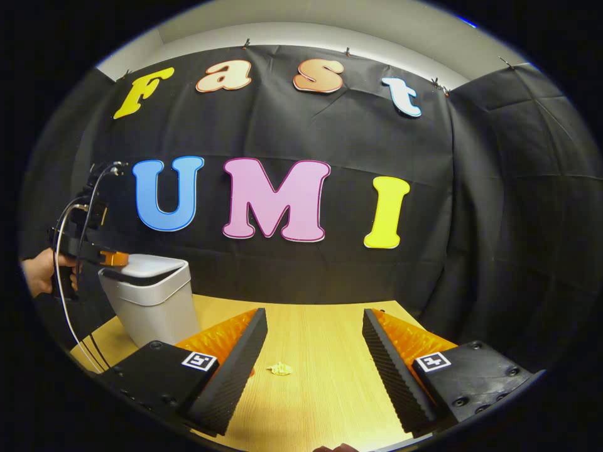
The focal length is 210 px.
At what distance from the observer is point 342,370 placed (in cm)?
40.9

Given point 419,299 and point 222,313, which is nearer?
point 222,313

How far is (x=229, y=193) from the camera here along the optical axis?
66.6cm

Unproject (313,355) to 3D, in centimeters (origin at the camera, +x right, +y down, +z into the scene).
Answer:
(3.3, 42.9, 48.1)

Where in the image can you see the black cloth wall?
(500, 207)

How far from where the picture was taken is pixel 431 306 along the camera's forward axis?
0.844 m

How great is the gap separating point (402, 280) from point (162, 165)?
1154mm

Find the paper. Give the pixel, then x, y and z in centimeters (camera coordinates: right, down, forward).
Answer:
[279, 368], at (-6.1, 42.4, 40.3)

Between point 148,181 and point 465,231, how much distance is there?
1401 millimetres

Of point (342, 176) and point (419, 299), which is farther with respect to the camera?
point (419, 299)

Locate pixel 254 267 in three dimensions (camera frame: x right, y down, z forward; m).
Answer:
(-0.180, 0.178, 0.736)

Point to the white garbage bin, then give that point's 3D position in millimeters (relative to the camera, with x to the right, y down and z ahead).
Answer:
[152, 307], at (-322, 194, 309)

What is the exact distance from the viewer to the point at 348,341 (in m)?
0.549

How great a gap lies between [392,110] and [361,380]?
3.701 ft

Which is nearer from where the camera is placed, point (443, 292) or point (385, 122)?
point (385, 122)

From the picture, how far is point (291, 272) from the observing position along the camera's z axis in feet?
2.473

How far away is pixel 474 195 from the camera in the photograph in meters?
0.678

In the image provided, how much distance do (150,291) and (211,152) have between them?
549 mm

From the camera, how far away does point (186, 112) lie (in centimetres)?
57.4

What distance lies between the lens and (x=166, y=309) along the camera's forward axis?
1.127ft

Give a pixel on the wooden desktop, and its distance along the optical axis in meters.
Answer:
(312,326), 0.639 meters
